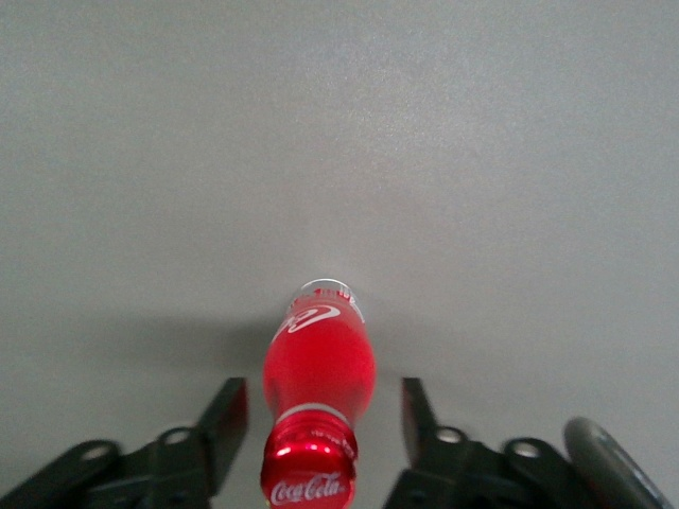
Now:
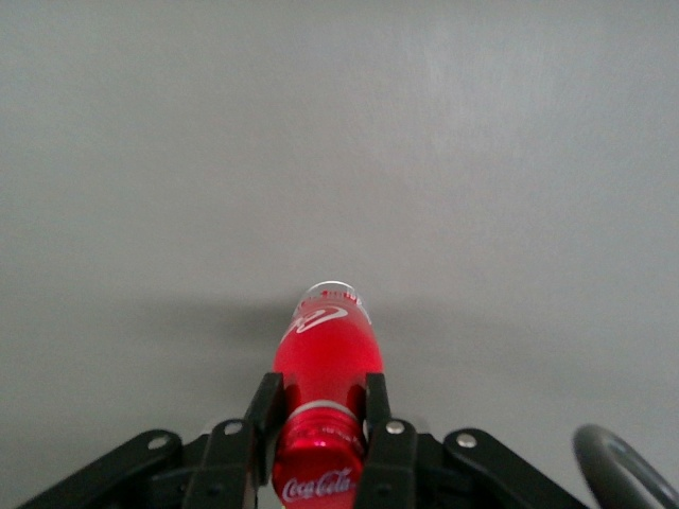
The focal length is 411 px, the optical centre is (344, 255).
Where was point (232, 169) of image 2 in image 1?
[104, 56]
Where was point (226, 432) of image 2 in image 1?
on the gripper
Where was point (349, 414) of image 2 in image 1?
moved
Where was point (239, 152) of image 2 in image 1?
[113, 34]
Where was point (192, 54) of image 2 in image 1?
out of view
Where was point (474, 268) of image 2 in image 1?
[412, 200]
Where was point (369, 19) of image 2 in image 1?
out of view
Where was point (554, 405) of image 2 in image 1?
[506, 375]
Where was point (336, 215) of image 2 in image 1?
[240, 124]
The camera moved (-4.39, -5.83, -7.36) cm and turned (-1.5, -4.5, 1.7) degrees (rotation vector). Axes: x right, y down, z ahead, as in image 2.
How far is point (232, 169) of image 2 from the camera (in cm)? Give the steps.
Same point in image 1: (104, 56)
Lens distortion: small
Corrected for the turn = (104, 56) rotated by (1.5, 4.5, -1.7) degrees = (137, 58)
Shift in y = 58 - 169 = -111 px
Pixels from centre = 58 - 255 = -197 px
Depth = (focal length × move down - pixels from centre × move ahead) / shift = (411 × (-5.83) - (-197) × (-7.36)) / (-111) = (-2396.13 - 1449.92) / (-111) = -3846.05 / (-111) = 34.6 cm
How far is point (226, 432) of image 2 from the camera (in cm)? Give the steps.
Same point in image 1: it moves with the camera, so can't triangulate
Estimated depth ≈ 10.9 cm
